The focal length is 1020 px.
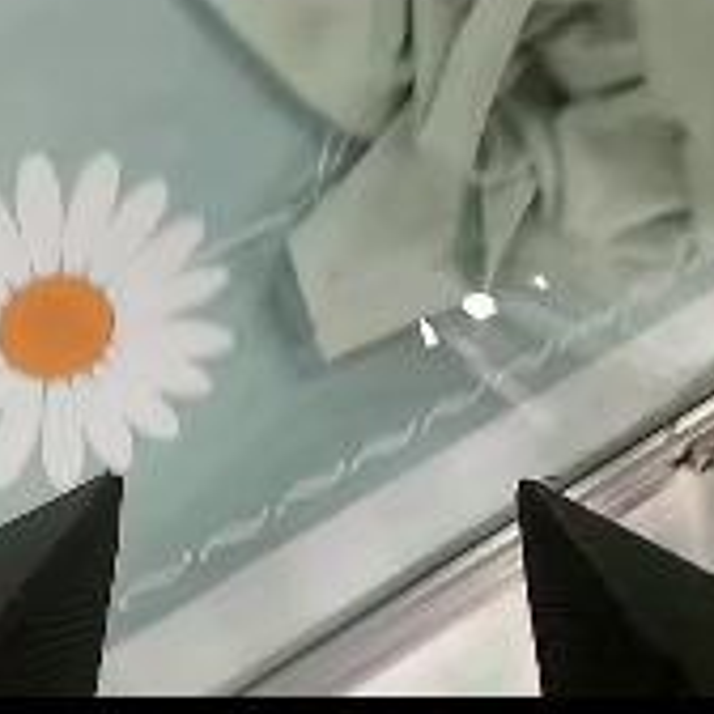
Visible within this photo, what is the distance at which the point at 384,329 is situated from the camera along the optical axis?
0.39 m

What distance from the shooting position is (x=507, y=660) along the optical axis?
484 millimetres

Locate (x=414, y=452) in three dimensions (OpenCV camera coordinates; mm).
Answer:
(23, 39, 417)

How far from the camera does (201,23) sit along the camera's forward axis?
324 mm

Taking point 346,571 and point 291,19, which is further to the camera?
point 346,571

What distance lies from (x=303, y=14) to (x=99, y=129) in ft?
0.26

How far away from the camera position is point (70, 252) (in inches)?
12.84

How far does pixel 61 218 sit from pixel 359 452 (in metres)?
0.15

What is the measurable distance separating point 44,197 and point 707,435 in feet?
1.05

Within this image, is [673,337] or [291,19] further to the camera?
[673,337]

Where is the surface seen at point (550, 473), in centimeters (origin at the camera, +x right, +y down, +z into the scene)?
(8.6, 5.2, 45.7)

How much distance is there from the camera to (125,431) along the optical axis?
355 mm

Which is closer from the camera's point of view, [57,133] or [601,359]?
[57,133]

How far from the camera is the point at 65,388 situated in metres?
0.34

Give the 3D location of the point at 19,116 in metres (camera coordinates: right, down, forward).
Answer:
(-0.103, -0.073, 0.307)

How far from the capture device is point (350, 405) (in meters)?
0.40

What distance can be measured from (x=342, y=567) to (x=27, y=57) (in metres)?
0.23

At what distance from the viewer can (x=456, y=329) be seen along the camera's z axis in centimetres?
40.5

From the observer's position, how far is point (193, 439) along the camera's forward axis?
1.209ft

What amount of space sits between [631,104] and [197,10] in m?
0.17

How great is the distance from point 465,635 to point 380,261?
18.7 cm
